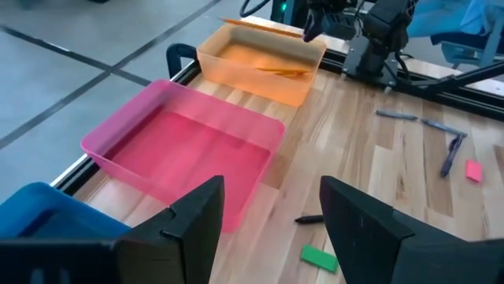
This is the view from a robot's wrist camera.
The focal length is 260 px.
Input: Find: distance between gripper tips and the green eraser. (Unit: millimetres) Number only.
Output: 272
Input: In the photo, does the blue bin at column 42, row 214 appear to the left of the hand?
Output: yes
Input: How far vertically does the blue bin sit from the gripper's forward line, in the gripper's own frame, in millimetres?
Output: 150 down
